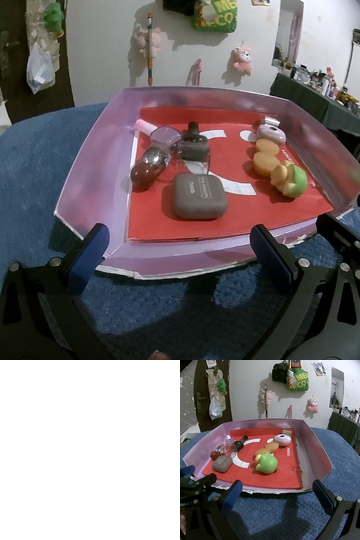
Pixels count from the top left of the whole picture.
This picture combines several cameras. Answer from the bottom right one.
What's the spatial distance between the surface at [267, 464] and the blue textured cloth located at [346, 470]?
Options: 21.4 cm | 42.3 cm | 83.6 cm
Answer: 21.4 cm
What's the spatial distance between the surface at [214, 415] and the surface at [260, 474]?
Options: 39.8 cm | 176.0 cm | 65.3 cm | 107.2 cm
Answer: 107.2 cm
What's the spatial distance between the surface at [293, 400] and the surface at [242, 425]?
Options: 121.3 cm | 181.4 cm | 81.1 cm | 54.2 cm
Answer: 121.3 cm
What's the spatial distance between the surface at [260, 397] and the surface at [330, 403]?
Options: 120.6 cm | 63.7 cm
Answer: 120.6 cm
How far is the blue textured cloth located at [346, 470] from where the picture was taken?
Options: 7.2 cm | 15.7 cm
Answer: 15.7 cm
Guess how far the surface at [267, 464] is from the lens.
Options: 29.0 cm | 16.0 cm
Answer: 16.0 cm
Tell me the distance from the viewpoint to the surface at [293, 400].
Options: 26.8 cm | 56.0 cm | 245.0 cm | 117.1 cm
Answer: 117.1 cm
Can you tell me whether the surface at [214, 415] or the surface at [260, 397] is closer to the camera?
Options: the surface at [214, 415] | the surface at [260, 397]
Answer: the surface at [214, 415]
